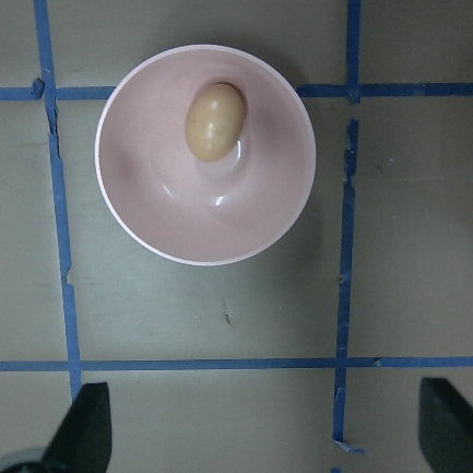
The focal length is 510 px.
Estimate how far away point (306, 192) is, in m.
0.352
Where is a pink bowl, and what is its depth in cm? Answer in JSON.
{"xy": [200, 213], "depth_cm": 39.8}
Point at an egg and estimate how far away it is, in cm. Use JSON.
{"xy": [216, 111], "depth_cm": 35.3}
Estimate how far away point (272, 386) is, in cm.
44.2
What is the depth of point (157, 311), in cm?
42.7
